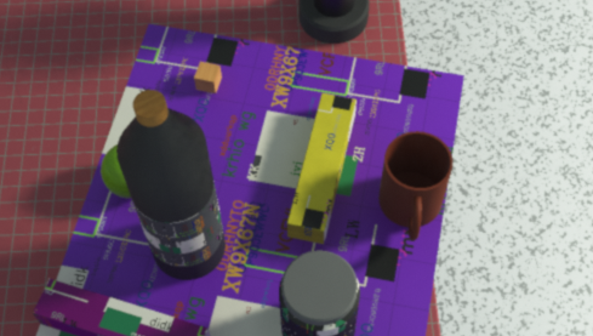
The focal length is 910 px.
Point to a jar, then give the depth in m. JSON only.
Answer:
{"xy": [319, 306], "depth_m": 0.912}

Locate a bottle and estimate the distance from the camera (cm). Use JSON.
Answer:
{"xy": [172, 187], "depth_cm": 87.1}

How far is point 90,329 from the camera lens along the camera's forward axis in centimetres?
100.1

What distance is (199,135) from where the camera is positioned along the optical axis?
0.88m

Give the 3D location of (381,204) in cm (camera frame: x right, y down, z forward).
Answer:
(10.3, 4.4, 110.3)

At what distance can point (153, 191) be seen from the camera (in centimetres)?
87.3

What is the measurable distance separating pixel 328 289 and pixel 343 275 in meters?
0.02

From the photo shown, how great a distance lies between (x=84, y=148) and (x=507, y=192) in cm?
100.6

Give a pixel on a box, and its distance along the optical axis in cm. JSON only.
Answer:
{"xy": [123, 325], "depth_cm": 100.3}

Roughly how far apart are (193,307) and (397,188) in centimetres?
27.3

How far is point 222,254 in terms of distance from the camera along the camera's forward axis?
1.08m

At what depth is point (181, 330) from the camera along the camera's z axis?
99.9 centimetres

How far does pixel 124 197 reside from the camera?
3.598ft

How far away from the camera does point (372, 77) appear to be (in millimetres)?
1208

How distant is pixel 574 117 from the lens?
195.9 centimetres

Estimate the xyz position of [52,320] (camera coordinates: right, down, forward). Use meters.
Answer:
(-0.273, 0.171, 1.012)
